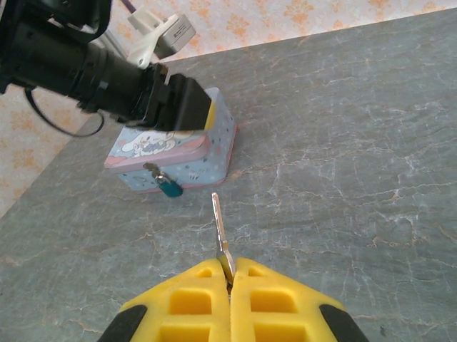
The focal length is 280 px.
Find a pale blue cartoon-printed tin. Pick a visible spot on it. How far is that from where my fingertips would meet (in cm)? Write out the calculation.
Where the fingertips would meet: pixel (232, 273), depth ≈ 9.3 cm
Pale blue cartoon-printed tin: pixel (194, 158), depth ≈ 35.6 cm
Ahead = object depth - fingertip depth = 35.6 - 9.3 = 26.3 cm
Right of the fingertips ≈ -4.7 cm
Down from the fingertips ≈ -4.8 cm
Distance = sqrt(ahead^2 + right^2 + down^2) = sqrt(26.3^2 + (-4.7)^2 + (-4.8)^2) = 27.1 cm
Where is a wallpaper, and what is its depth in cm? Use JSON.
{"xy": [227, 24], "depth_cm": 63.1}
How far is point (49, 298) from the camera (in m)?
0.40
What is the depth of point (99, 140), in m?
0.64
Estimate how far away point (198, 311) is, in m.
0.07
